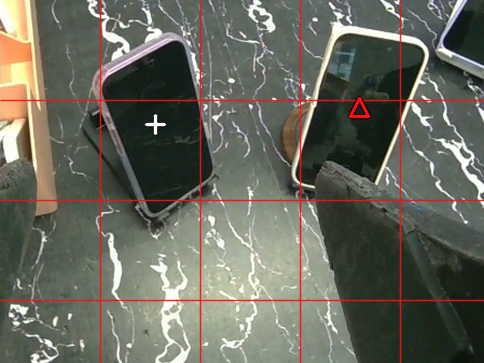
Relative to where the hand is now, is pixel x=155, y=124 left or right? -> Left.
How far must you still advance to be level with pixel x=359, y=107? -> About 16.8 cm.
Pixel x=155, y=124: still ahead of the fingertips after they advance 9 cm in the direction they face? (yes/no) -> Yes.
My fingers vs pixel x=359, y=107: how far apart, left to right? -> 14.8 cm to the right.
